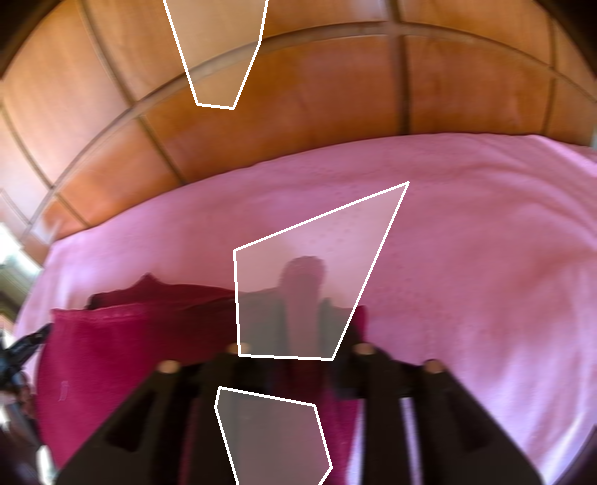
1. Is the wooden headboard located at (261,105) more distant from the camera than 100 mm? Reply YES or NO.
YES
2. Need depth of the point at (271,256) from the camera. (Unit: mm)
192 mm
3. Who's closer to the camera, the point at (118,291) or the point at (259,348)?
the point at (259,348)
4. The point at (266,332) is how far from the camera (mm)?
89 mm
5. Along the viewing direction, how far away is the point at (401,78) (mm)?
221 mm
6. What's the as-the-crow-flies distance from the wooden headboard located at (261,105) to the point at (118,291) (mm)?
306 mm
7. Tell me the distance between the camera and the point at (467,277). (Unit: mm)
131 mm
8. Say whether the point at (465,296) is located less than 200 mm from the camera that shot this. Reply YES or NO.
YES
